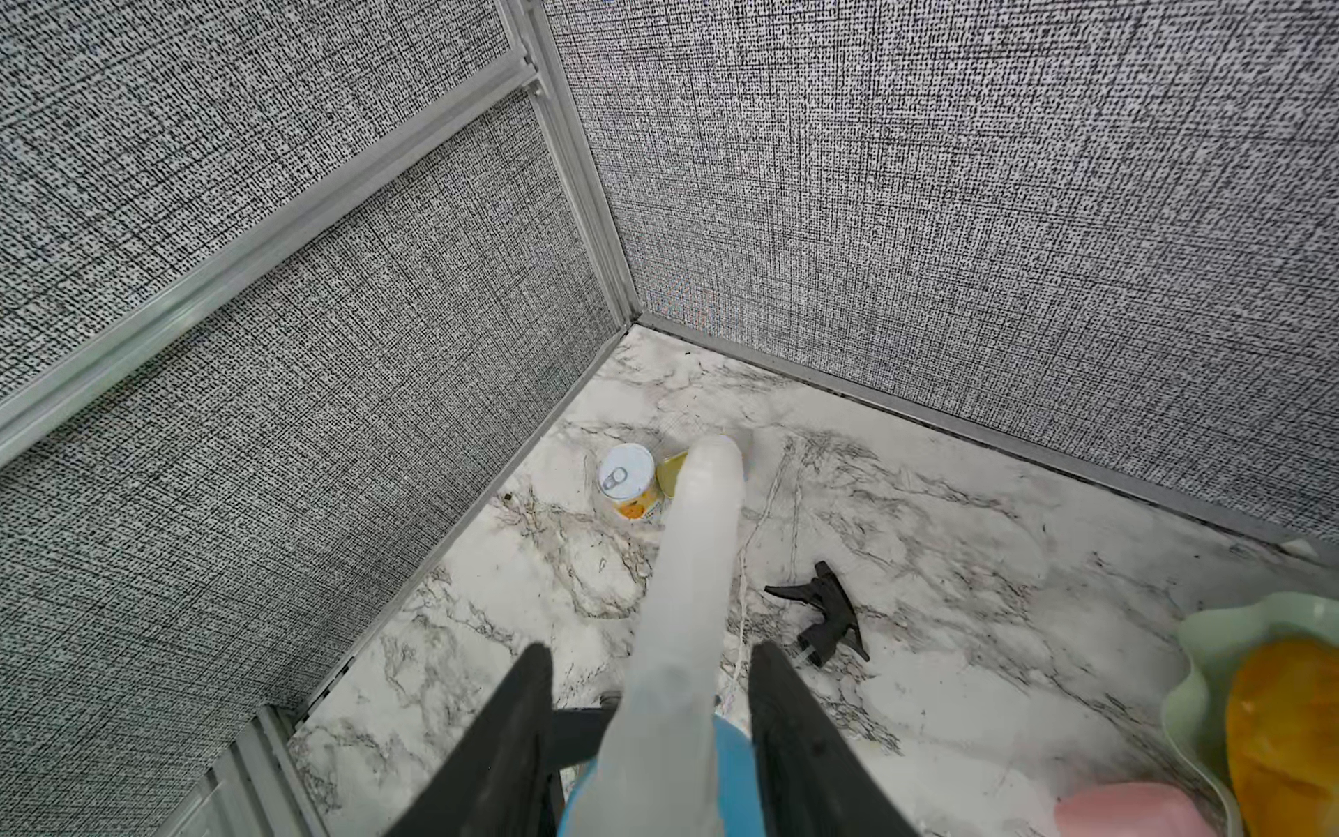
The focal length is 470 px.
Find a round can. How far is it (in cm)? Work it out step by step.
Pixel: (625, 478)
Edges: (609, 451), (654, 506)
Size in the image = √((654 − 609)² + (506 − 451)²) = 71 px
True size ≈ 8.7 cm
Distance from the camera = focal length × true size / size in the image = 470 × 8.7 / 71 = 57.6 cm
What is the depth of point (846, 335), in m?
0.600
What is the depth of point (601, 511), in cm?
62.7
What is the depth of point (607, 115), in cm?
59.1
